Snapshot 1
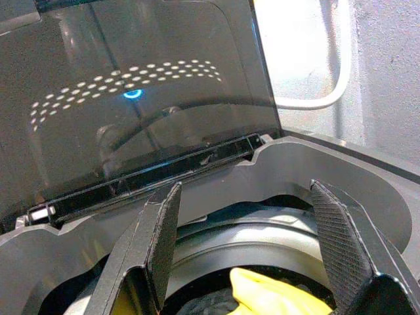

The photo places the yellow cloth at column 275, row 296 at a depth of 15.2in.
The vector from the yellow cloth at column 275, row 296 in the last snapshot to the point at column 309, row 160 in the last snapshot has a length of 7.9in.
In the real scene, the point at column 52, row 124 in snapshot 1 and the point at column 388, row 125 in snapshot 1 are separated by 29.8in, point to point.
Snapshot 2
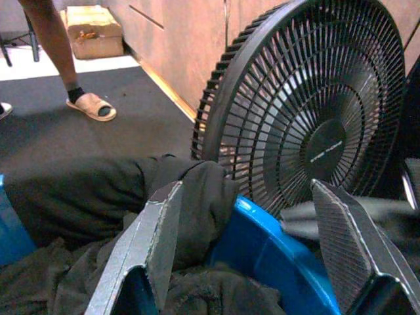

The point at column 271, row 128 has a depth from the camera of 12.2in.
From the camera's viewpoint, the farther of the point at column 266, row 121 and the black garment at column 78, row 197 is the point at column 266, row 121.
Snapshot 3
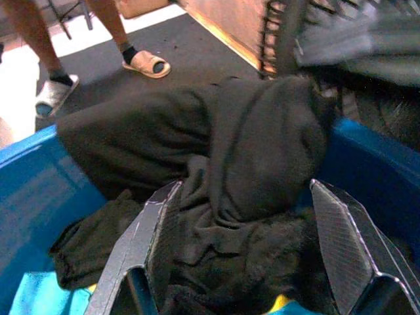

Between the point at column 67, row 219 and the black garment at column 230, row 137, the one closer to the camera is the black garment at column 230, row 137.
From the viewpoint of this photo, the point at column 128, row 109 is 6.7in away.
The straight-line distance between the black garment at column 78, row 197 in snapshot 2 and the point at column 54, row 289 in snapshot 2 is 2.8in.
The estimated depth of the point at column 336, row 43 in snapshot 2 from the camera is 12.1in.
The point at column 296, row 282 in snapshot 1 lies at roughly 17.8in from the camera.
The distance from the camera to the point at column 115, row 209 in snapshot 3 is 8.0in.
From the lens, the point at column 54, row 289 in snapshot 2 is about 8.0in away.
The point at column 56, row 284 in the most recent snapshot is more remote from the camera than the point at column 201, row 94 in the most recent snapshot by 1.2in.
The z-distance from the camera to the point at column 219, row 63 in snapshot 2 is 11.4in.
